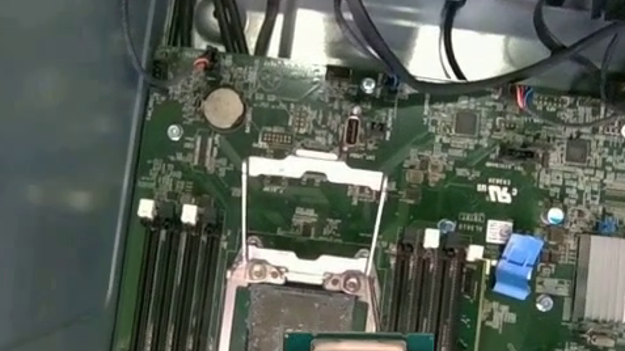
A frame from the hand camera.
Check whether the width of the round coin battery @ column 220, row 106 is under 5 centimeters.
yes
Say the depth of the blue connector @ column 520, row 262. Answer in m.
0.257 meters
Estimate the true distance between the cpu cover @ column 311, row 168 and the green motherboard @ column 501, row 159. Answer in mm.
97 millimeters
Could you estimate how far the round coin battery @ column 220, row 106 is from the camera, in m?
0.259 meters
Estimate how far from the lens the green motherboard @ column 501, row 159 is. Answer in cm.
26.4 centimeters
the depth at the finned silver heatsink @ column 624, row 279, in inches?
9.8 inches
